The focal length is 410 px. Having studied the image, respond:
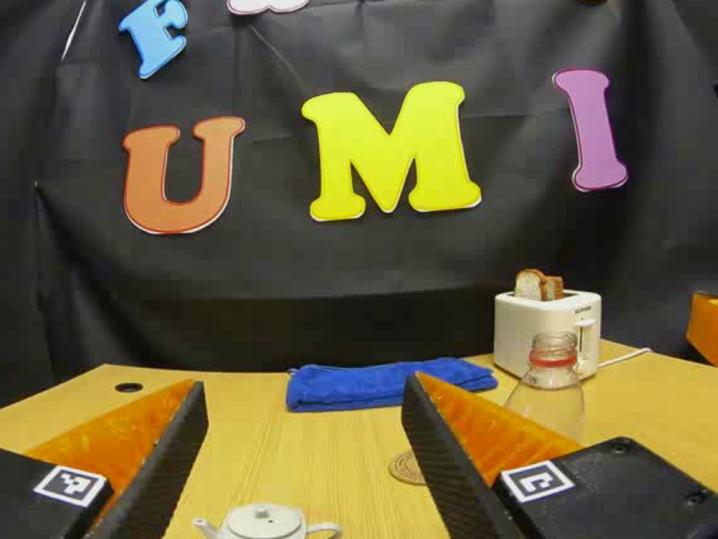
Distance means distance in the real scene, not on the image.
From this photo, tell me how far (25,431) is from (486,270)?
2.746ft

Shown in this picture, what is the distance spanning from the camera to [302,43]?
0.810m

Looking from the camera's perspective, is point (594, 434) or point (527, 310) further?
point (527, 310)

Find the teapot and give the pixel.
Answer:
(266, 537)

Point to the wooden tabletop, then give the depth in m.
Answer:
(313, 463), 0.425 m

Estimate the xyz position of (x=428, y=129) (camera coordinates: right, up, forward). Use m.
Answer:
(0.148, 0.315, 0.767)

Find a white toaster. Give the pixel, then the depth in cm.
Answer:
(542, 318), 55.1 cm

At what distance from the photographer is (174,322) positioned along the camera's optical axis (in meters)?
0.794

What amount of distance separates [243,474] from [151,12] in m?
1.261

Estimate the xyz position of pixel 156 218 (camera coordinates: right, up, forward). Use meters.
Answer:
(-0.440, 0.117, 0.795)

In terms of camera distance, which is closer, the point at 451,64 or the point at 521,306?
the point at 521,306

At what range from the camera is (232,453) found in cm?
44.1

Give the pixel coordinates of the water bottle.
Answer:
(548, 383)

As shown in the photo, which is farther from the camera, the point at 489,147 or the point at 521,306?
the point at 489,147

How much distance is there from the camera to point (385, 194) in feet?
2.540

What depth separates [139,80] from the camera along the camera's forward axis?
0.827m

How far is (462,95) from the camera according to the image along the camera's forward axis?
76.8 cm

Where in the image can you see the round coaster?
[409, 467]

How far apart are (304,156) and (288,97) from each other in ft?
0.560

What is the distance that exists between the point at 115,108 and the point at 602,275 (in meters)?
1.220

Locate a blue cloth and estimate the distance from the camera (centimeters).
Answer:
[389,382], 63.3 centimeters

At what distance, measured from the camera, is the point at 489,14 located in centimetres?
78.0

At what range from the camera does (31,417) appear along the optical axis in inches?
16.67
